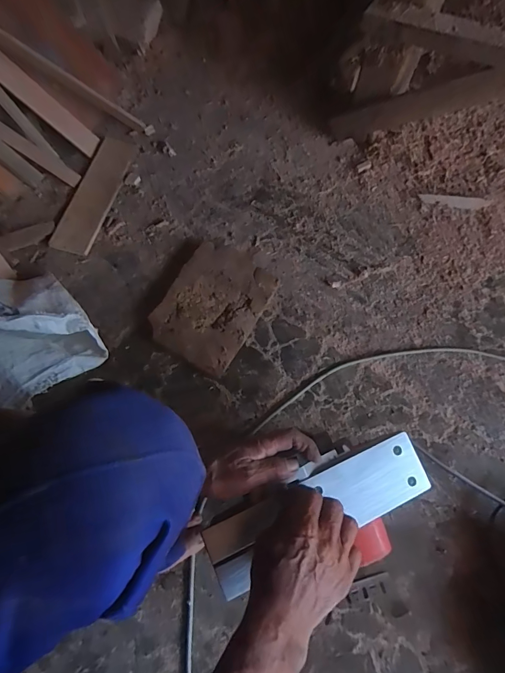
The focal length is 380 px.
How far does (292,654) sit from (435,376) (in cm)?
49.1

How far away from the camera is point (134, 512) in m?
0.190

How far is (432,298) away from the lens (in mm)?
737

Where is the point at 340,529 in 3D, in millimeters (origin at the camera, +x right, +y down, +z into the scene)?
(85, 189, 367)

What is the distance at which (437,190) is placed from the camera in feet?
2.715

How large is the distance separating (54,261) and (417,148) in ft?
2.571

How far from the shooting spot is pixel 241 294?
691mm

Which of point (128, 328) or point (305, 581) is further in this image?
point (128, 328)

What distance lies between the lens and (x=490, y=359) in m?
0.681

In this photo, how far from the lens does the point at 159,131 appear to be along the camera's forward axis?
2.967 ft

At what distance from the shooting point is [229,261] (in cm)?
72.2

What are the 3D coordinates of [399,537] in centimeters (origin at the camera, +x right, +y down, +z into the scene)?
(21.7, 29.8, 55.6)

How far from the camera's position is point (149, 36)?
0.961 m

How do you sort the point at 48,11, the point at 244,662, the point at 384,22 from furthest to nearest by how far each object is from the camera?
the point at 48,11
the point at 384,22
the point at 244,662

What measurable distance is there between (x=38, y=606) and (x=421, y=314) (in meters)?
0.700

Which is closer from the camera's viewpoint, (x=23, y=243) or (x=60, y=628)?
(x=60, y=628)

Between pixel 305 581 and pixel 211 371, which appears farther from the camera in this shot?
pixel 211 371

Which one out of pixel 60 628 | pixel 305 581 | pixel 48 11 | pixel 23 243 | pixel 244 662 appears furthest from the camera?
pixel 48 11

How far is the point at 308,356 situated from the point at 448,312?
0.931 ft

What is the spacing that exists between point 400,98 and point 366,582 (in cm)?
83.4

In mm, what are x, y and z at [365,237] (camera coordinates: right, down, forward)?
(227, -200, 791)

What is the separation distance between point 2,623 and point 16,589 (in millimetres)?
46

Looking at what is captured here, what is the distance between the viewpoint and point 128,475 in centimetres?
19.4
